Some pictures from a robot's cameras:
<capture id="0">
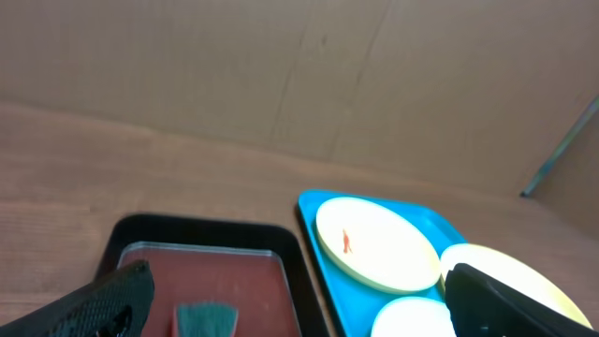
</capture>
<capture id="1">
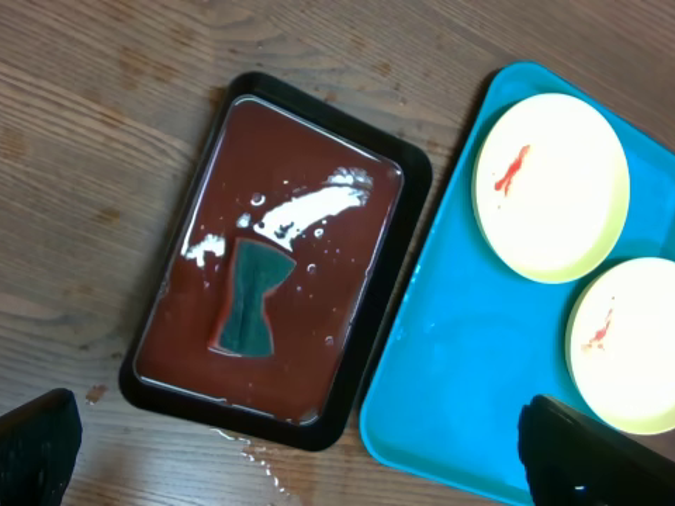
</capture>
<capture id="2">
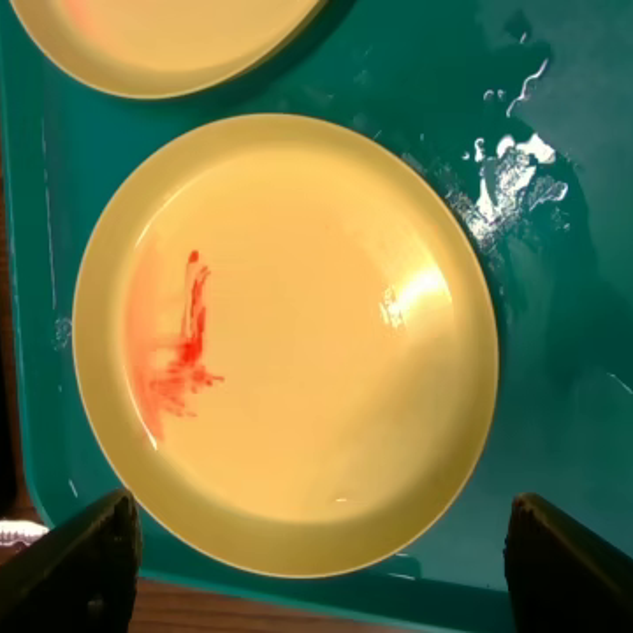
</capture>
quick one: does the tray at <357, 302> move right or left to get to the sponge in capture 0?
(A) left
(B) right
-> A
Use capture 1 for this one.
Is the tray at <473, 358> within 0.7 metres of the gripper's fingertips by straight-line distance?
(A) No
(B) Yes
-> B
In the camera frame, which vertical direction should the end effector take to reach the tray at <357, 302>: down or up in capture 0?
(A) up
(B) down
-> B
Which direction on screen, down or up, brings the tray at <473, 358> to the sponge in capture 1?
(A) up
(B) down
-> A
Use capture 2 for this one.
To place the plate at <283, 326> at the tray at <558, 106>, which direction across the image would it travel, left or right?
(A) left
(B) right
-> B
